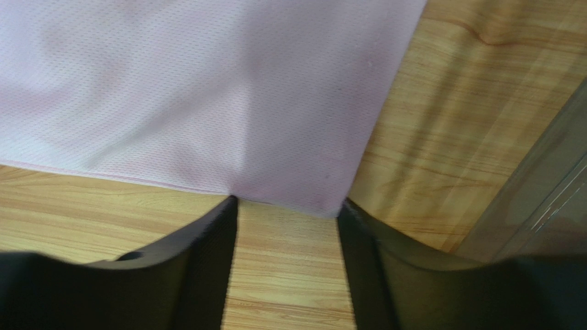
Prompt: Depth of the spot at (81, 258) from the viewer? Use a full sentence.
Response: The z-distance from the camera to the spot at (81, 258) is 18.3 cm.

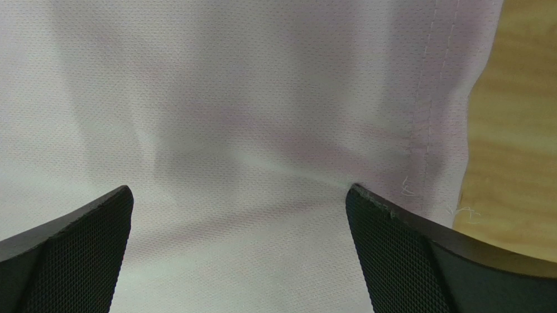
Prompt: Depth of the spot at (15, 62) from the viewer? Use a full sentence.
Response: The z-distance from the camera to the spot at (15, 62) is 14.6 cm.

